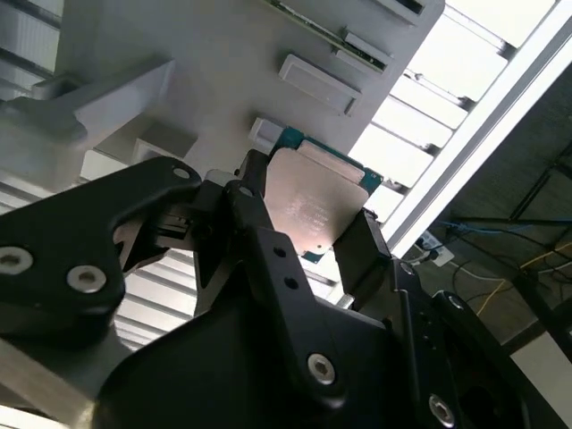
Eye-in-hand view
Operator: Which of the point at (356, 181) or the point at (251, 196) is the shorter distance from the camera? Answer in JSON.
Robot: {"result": "point at (251, 196)"}
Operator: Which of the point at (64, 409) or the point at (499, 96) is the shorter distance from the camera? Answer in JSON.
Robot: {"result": "point at (64, 409)"}
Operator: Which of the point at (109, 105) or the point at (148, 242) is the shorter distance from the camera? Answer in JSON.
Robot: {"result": "point at (148, 242)"}
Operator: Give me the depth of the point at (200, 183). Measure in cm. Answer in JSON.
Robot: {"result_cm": 10.7}
